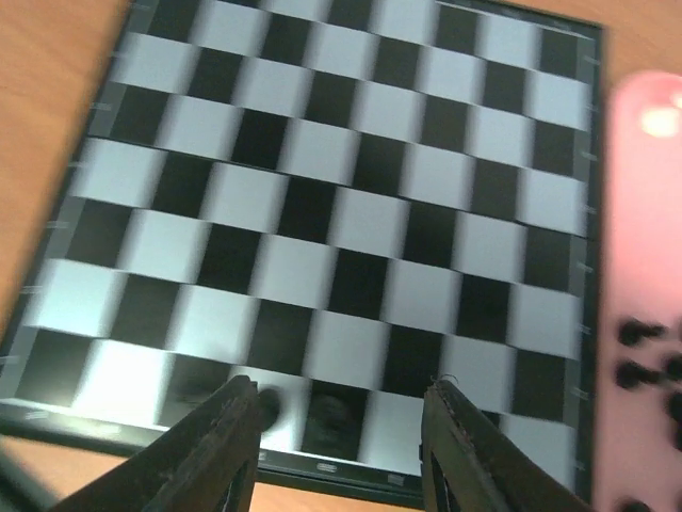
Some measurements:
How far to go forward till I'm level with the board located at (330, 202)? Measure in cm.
13.1
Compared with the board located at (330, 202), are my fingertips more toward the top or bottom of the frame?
bottom
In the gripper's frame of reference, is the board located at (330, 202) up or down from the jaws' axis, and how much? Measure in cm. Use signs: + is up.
0.4
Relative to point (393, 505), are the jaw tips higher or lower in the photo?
higher
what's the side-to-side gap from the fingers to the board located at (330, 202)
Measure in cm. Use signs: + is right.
-0.9
